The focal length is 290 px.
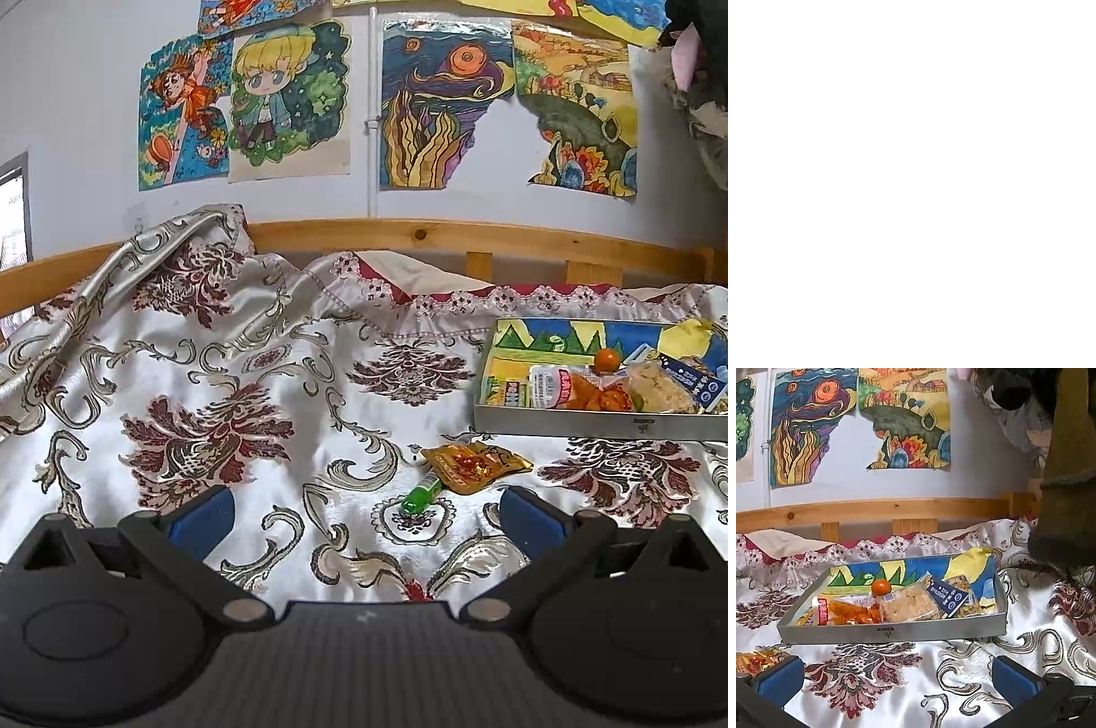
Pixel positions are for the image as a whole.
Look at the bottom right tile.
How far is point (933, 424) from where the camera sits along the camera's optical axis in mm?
792

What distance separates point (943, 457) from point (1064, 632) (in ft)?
2.04

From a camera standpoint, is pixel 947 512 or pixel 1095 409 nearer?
pixel 1095 409

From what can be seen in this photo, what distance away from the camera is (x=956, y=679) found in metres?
0.30

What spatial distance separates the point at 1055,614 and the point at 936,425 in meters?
0.64

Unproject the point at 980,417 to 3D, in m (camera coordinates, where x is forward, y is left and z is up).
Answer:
(0.799, -0.194, 0.394)

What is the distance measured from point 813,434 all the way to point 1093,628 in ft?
2.64

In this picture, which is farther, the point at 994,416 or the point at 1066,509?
the point at 994,416

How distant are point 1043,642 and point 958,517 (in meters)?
0.49

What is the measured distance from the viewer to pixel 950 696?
0.875 feet

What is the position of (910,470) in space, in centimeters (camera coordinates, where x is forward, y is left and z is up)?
(81.0, 1.3, 22.2)

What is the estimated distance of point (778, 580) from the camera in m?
0.66

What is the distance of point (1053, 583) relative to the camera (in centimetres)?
44.1

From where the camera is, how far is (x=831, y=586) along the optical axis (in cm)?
61.0

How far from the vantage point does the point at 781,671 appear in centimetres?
9.7

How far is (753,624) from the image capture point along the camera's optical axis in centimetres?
45.9

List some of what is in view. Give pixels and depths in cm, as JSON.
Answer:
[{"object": "grey metal tray", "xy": [894, 632], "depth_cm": 38.5}, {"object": "brown hanging garment", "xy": [1078, 475], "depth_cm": 36.8}, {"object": "small orange fruit", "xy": [880, 586], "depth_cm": 47.8}, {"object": "yellow-orange snack packet", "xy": [752, 661], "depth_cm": 33.9}]

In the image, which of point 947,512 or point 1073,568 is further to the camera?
point 947,512
